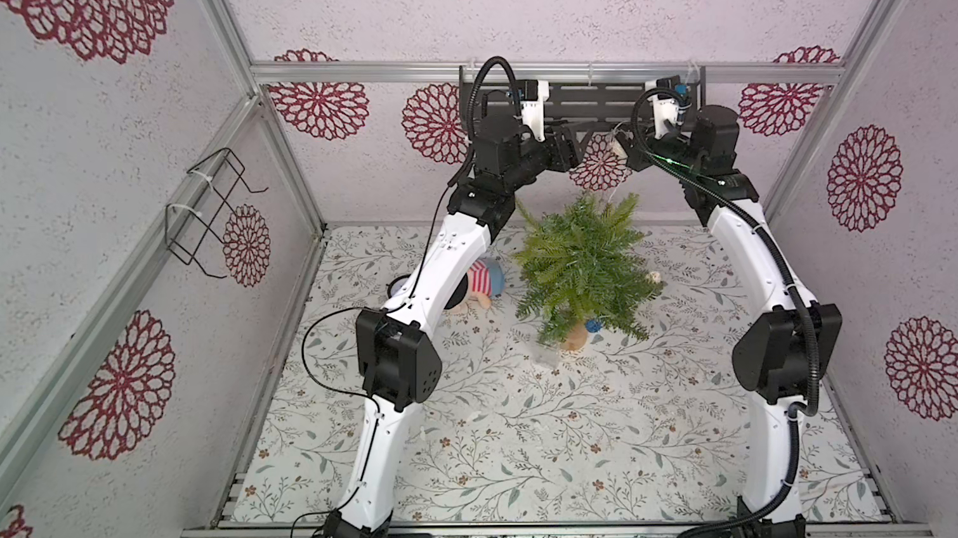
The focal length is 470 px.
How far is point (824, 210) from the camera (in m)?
1.050
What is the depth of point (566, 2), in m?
0.861
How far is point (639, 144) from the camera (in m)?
0.762
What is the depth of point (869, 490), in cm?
83.1
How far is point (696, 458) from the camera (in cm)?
86.0
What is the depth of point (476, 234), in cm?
64.3
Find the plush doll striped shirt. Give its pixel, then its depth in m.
(486, 277), 1.047 m
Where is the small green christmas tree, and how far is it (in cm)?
(582, 265), 76.4 cm
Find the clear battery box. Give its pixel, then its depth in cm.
(539, 354), 96.2 cm
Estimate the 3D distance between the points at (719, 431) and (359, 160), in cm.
97.6
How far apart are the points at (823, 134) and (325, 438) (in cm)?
121.0
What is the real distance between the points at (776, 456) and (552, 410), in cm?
40.7
